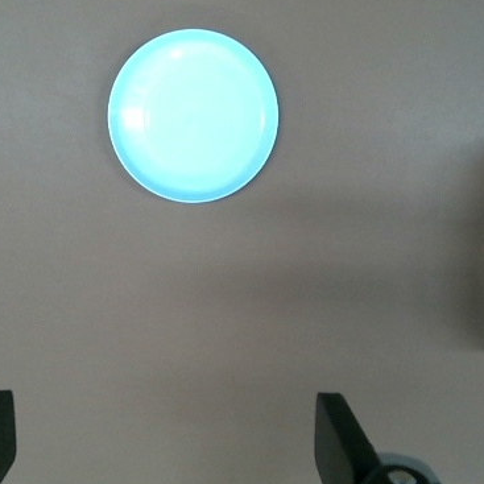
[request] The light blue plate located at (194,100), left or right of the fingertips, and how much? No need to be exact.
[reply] 7 mm right
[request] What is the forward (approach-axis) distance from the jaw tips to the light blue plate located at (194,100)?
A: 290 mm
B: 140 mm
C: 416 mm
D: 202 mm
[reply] C
